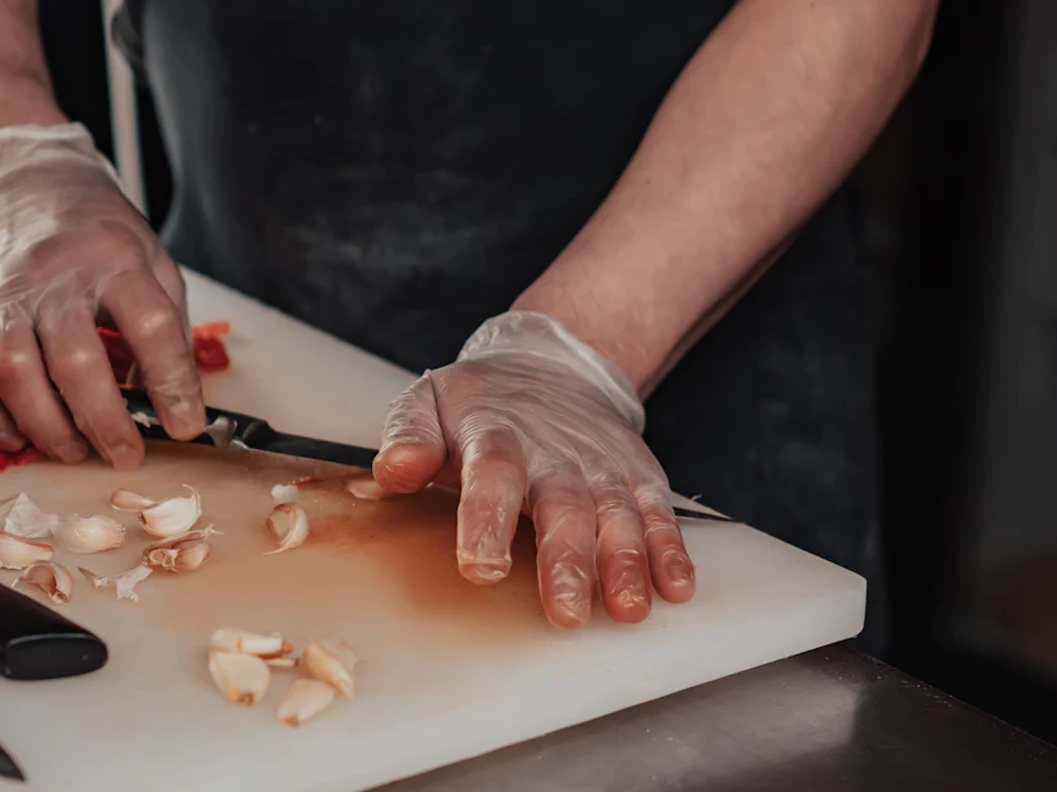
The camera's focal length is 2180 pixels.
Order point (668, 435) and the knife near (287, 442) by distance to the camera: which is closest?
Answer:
It looks like the knife near (287, 442) is nearer.
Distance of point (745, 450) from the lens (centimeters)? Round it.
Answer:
It's roughly 111 centimeters from the lens.
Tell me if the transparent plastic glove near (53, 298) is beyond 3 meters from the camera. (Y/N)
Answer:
N.
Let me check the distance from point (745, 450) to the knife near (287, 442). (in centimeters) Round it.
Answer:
26 centimeters
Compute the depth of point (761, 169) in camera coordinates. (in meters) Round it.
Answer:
About 1.04 meters.
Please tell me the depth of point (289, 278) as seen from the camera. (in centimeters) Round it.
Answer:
About 122 centimeters.
